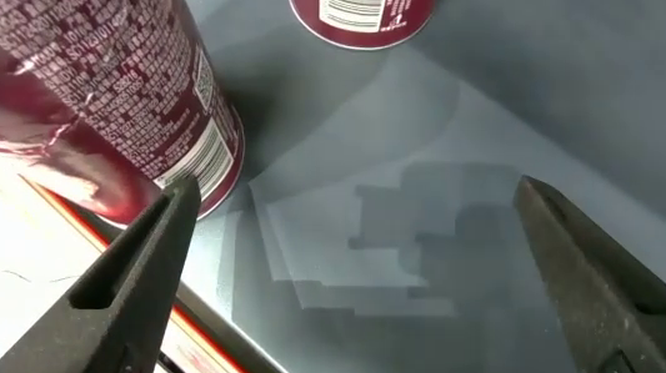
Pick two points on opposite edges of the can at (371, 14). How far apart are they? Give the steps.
Real span ≈ 5.9 cm
Opposite edges: (296, 14), (430, 14)
Span in the image = 430 − 296 = 134 px
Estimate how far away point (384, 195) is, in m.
0.169
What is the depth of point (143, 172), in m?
0.120
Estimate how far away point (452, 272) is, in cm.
16.0
